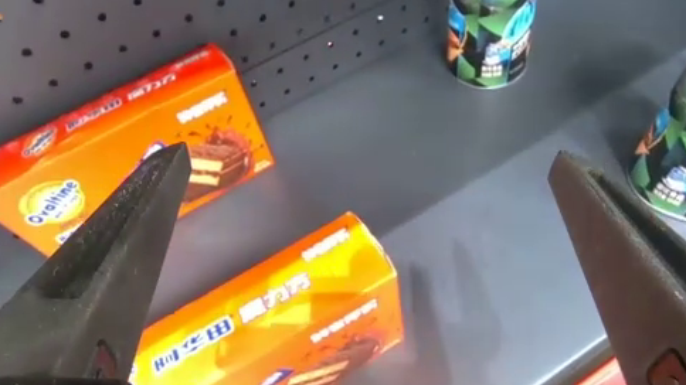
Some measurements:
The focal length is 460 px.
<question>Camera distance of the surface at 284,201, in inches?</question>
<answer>about 13.7 in</answer>
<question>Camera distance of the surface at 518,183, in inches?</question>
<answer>about 13.1 in</answer>
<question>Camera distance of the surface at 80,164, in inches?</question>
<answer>about 10.9 in</answer>
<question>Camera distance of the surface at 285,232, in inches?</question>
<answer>about 13.1 in</answer>
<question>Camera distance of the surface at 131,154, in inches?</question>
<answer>about 11.5 in</answer>
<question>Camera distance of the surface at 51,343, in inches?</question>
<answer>about 2.5 in</answer>
